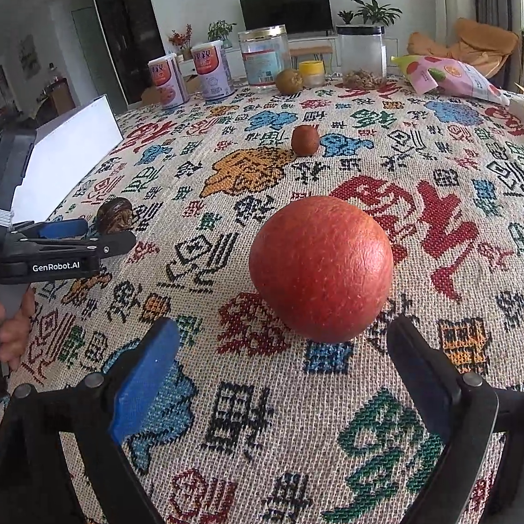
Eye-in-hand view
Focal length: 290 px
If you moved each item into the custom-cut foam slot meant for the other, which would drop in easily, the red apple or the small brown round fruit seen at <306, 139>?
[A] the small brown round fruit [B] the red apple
[A] the small brown round fruit
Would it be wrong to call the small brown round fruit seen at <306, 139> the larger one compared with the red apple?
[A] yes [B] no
[A] yes
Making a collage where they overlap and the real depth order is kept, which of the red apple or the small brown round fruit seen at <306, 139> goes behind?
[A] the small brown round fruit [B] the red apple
[A] the small brown round fruit
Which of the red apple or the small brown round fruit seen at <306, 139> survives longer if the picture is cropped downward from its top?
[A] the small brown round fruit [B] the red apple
[B] the red apple
